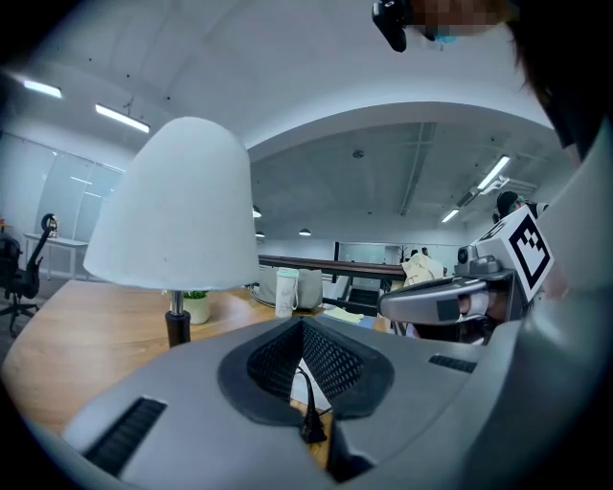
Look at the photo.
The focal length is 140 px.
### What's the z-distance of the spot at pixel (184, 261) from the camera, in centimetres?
8.0 cm.

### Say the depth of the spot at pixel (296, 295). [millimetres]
529 mm.

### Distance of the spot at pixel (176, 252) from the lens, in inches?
3.0 in.

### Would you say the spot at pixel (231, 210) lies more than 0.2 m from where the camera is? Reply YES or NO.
NO.

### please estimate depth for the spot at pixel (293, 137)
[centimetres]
120.9 cm.

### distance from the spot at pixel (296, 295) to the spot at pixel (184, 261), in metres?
0.486 m.

